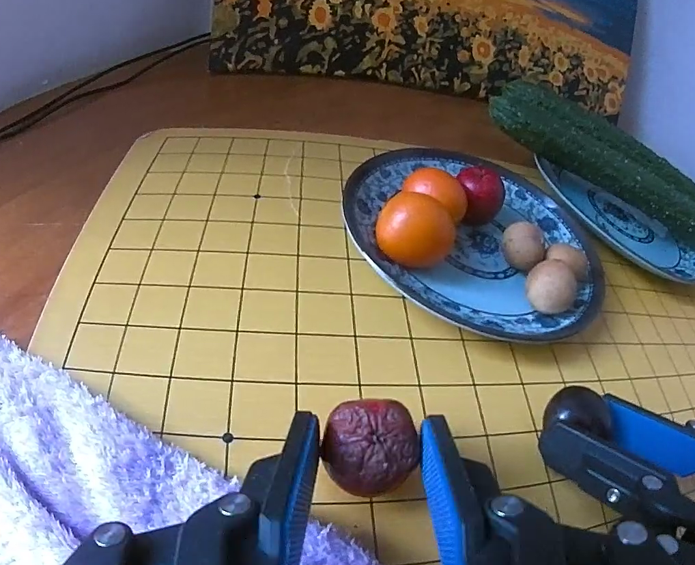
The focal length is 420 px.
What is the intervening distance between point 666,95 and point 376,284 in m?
0.560

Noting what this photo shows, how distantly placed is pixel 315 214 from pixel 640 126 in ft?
1.798

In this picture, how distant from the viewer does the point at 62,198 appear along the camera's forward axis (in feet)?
0.681

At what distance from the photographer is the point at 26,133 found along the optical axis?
0.262m

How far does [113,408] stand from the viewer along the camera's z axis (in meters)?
0.121

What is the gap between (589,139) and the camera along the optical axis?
25.4cm

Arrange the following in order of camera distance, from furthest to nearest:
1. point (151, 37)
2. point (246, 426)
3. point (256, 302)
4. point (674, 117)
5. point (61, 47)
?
point (674, 117) > point (151, 37) > point (61, 47) > point (256, 302) > point (246, 426)

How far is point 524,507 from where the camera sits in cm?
7.1

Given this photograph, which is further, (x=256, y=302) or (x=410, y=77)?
(x=410, y=77)

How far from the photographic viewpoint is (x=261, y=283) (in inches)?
7.08

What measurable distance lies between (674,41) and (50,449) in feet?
2.362

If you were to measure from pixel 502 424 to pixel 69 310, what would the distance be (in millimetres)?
187

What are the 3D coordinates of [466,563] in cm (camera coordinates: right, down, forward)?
(2.1, 5.1, 6.1)

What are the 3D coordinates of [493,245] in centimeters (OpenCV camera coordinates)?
(7.9, -2.1, 21.8)

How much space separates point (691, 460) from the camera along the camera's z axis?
0.348 ft

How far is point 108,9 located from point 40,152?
0.197 m

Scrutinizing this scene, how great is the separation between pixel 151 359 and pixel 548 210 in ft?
0.779

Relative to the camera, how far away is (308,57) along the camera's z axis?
0.364 meters

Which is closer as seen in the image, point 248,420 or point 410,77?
point 248,420

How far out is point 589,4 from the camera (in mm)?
357

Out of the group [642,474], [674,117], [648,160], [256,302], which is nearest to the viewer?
[642,474]

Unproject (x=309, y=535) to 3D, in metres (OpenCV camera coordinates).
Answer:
(-0.012, 0.072, 0.104)

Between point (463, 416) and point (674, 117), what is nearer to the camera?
point (463, 416)
